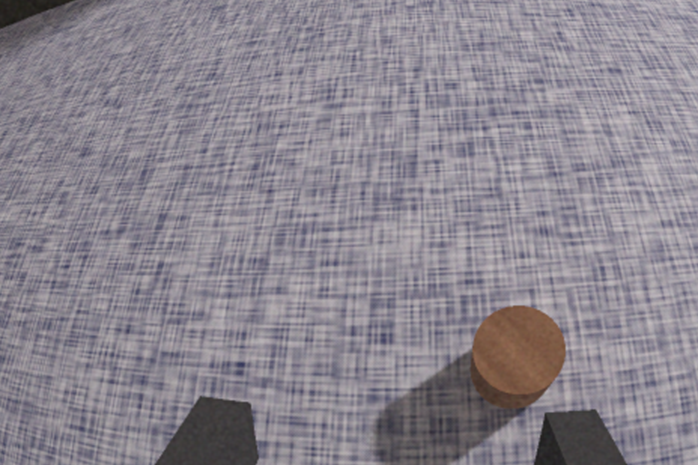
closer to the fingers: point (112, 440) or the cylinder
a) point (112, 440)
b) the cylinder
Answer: b
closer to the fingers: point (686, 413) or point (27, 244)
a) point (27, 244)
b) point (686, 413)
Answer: b
